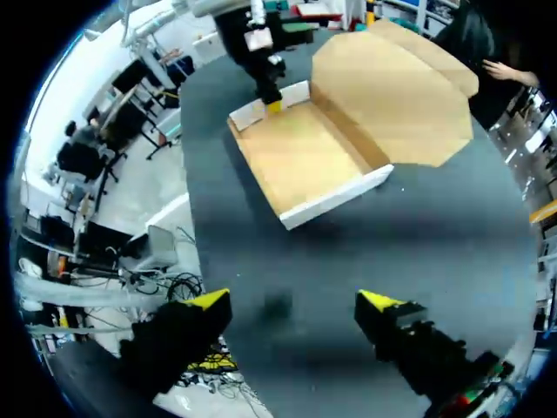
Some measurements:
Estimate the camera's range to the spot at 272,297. Around 20.3cm.
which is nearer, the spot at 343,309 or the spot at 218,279 The spot at 343,309.
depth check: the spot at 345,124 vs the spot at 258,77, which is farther The spot at 345,124.
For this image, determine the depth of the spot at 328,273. Around 20.1cm.
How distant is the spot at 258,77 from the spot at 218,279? Around 28.1cm.
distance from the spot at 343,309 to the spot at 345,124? Around 24.6cm.
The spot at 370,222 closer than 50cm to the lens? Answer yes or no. Yes.
